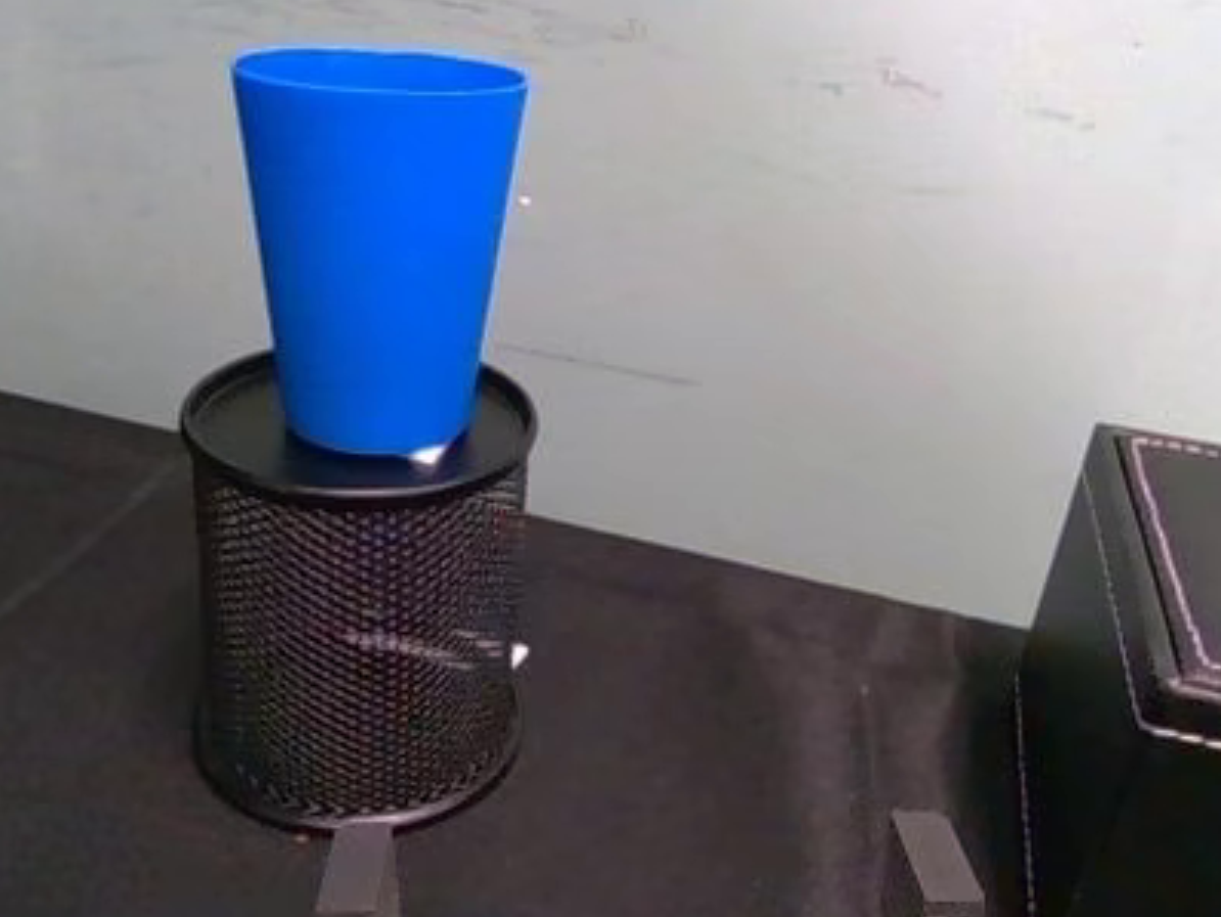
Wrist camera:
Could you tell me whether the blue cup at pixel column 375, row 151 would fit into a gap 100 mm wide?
yes

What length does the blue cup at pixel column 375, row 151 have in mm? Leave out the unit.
95

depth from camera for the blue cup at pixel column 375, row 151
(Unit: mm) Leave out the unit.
234

